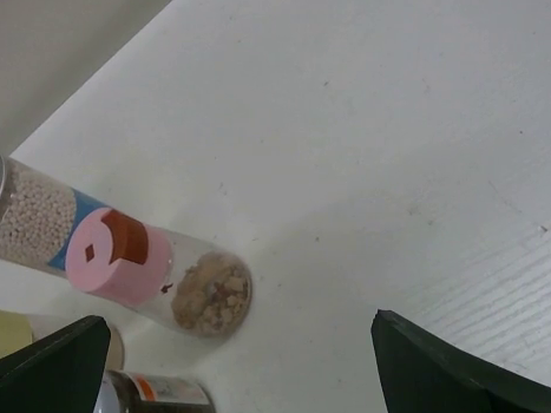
Looking at the pink-capped bottle at pixel <164, 274>, how wide is it?
A) 26 millimeters
B) 49 millimeters
=> B
From the image, estimate how long the pink-capped bottle at pixel <164, 274> really is.
A) 117 millimeters
B) 180 millimeters
=> A
